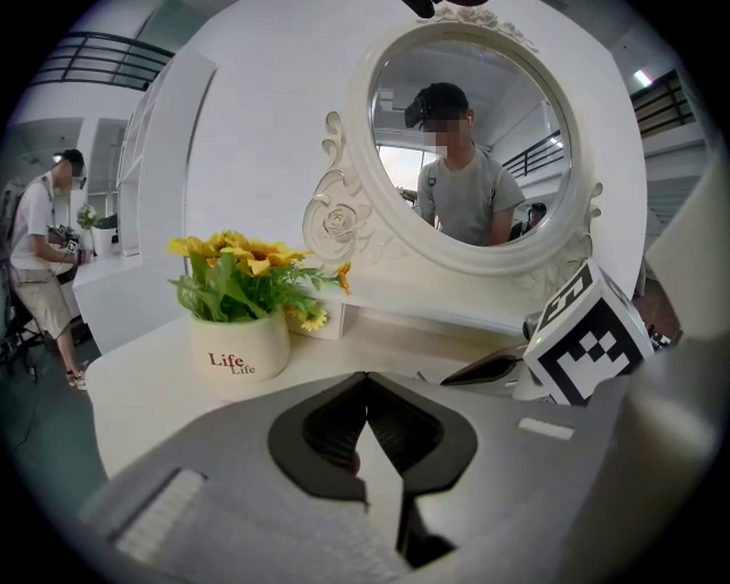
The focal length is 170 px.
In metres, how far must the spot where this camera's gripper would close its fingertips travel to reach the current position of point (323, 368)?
0.128

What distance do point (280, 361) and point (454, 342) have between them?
303 millimetres

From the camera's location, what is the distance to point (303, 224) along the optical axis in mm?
332

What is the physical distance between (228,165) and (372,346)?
2.382ft

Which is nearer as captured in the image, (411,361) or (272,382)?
(272,382)

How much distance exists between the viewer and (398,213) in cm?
28.3

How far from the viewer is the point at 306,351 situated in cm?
23.5

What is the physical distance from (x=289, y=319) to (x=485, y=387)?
26.9 centimetres

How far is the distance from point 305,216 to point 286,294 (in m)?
0.217

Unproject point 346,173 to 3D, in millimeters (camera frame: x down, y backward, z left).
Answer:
(-217, -284, 34)

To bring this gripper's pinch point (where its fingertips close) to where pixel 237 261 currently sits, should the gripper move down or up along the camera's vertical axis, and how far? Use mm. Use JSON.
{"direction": "up", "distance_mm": 78}

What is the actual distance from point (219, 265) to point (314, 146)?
0.320 metres

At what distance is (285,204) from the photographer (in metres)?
0.356

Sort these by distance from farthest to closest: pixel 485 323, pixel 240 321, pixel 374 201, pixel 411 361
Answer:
pixel 374 201 > pixel 411 361 > pixel 485 323 > pixel 240 321

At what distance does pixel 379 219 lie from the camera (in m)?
0.304

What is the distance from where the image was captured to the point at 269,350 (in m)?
0.171

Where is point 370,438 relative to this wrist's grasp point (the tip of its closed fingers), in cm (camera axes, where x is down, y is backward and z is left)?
(8.7, -2.3, 0.3)

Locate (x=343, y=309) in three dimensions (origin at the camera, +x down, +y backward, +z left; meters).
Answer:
(0.029, -0.255, 0.031)

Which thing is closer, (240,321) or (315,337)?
(240,321)

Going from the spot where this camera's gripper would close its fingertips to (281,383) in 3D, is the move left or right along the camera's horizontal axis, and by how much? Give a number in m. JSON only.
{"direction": "left", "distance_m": 0.104}

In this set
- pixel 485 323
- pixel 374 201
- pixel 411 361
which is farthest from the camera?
pixel 374 201

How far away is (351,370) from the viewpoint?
0.217 meters

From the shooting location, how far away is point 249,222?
17.16 inches

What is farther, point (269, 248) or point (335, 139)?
point (335, 139)

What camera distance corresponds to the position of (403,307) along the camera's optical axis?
218 mm

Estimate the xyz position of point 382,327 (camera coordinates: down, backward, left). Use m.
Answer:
(0.075, -0.333, -0.036)

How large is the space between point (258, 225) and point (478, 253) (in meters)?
0.533
